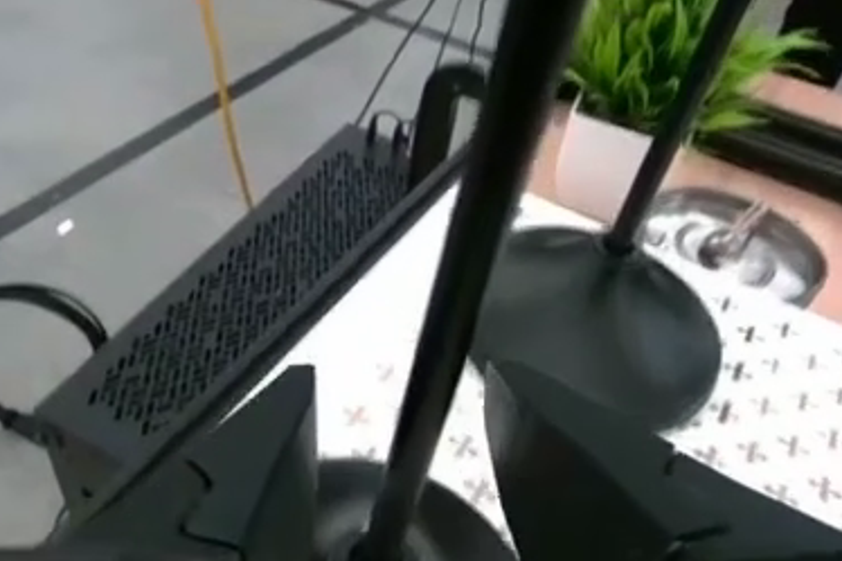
**How big is the gap between the gripper tips and the plant? Tell me briefly.**
Approximately 341 mm.

**Under 100 mm from my fingertips to the black holder at pixel (595, 316)? (Y/N)**
Y

